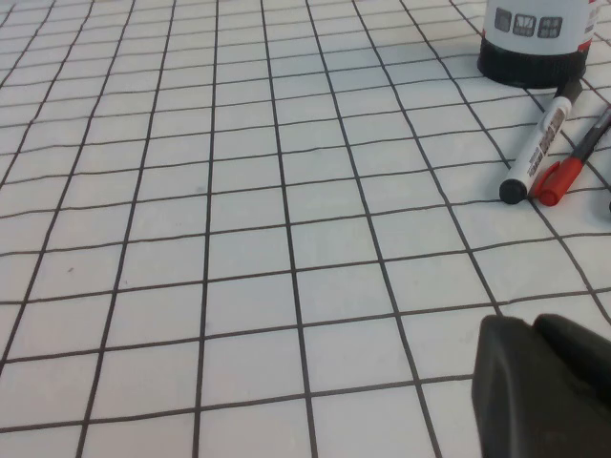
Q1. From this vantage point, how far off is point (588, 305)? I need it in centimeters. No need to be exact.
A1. 28 centimeters.

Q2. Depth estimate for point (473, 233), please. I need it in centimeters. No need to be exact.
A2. 33 centimeters.

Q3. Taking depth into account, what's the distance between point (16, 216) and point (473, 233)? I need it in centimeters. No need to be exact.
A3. 28 centimeters.

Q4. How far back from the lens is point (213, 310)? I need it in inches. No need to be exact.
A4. 12 inches.

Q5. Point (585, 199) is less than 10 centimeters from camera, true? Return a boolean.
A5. False

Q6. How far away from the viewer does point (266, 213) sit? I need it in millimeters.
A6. 355 millimeters.

